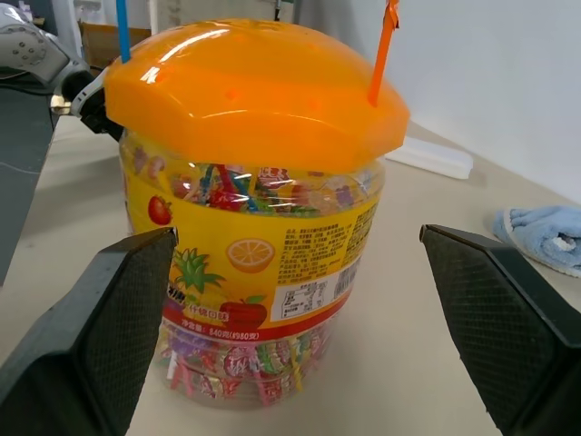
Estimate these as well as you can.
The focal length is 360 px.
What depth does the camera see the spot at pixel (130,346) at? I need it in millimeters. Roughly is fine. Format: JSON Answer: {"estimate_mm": 70}
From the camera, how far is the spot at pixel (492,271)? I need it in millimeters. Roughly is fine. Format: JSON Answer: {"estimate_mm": 71}
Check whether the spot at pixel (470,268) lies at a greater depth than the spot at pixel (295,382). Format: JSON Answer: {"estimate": false}
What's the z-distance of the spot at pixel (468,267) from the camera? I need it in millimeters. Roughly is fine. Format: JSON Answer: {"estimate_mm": 80}
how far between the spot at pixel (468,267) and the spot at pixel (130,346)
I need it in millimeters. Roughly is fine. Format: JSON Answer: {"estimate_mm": 74}
